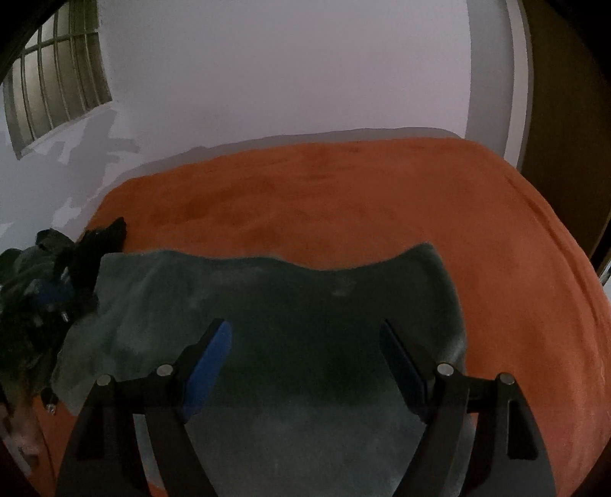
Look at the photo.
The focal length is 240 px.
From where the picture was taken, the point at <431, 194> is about forty centimetres away.
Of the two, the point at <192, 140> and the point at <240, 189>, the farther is the point at <192, 140>.
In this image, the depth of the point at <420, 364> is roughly eight centimetres.
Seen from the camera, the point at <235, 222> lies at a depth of forty-two centimetres.
